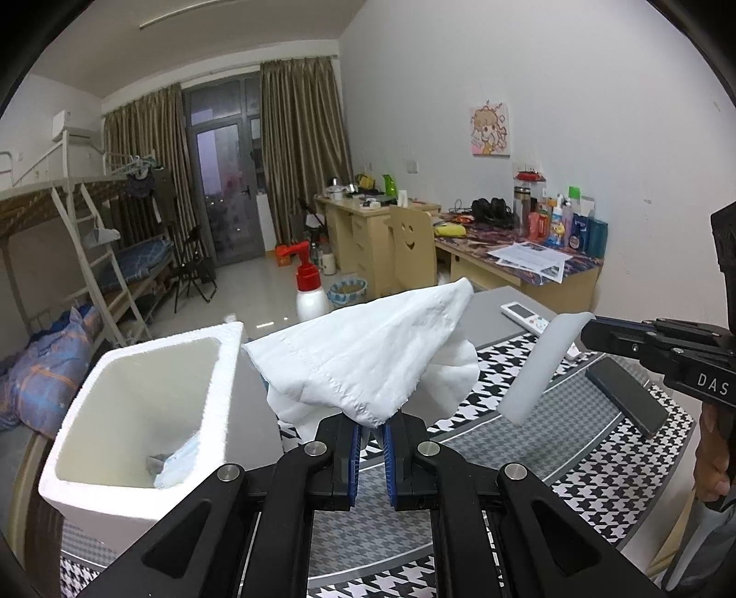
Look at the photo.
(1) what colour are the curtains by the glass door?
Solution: the curtains are a brownish colour.
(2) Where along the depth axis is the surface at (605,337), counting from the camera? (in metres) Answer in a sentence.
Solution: The surface at (605,337) appears at a camera distance of 0.13m.
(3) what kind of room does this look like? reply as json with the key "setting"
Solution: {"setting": "dorm room"}
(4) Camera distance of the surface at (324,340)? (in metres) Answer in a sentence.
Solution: In camera coordinates, the surface at (324,340) has a depth of 0.11m.
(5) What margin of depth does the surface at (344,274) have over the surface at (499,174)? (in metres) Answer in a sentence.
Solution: Depth-wise, the surface at (344,274) exceeds the surface at (499,174) by 1.49m.
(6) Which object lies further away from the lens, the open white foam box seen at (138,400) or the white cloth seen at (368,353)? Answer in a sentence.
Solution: Of the two, the open white foam box seen at (138,400) and the white cloth seen at (368,353), the farther is the open white foam box.
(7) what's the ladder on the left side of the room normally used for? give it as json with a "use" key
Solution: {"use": "climbing up to the top bunk"}
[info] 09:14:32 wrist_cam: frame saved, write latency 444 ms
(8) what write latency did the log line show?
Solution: 444 ms
